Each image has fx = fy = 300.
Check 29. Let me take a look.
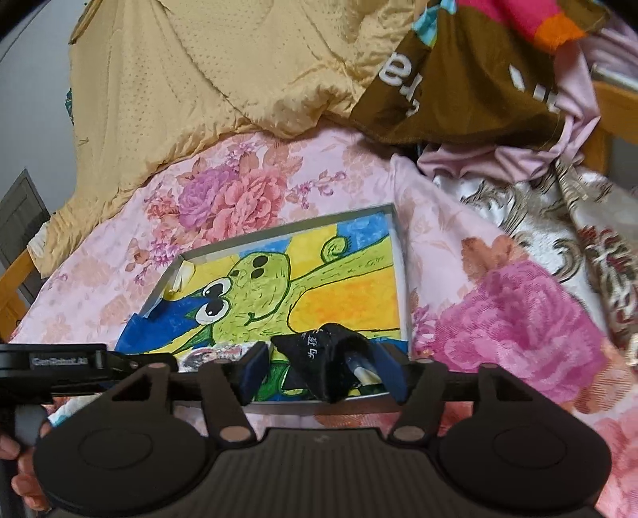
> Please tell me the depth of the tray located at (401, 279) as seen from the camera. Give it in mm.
295 mm
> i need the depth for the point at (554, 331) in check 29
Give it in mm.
151 mm
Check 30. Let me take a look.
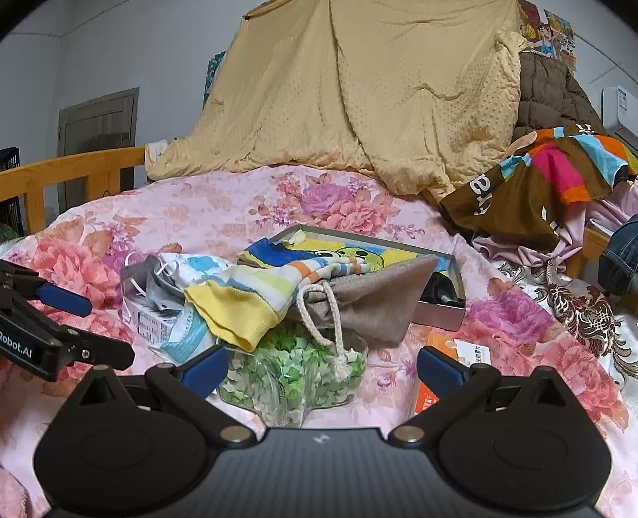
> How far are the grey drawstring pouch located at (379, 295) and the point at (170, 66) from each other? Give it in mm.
1660 mm
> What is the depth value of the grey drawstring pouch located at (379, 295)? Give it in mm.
277 mm
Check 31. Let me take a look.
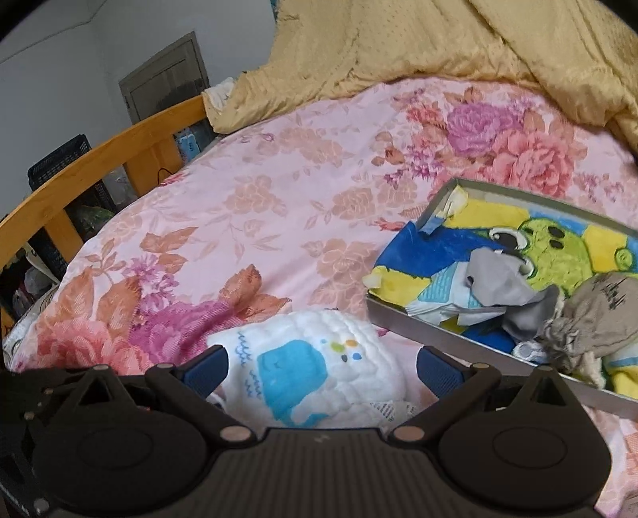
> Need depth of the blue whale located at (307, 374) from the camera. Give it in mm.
168 mm
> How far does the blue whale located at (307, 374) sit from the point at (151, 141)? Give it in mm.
529 mm
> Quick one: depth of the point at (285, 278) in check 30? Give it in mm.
237 mm
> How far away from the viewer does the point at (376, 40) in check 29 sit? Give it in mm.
391 mm
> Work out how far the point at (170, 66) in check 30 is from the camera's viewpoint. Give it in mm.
1123 mm
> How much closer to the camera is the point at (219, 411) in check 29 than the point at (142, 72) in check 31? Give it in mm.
1195 mm
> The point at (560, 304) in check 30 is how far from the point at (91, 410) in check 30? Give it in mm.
484 mm
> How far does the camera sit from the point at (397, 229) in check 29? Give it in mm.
330 mm
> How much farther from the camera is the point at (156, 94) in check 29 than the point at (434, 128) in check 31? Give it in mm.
166 mm
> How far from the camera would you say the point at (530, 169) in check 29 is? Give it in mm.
234 mm
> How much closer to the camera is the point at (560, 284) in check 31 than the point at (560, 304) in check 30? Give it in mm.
89 mm
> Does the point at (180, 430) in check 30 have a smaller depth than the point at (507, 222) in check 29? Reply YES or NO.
YES
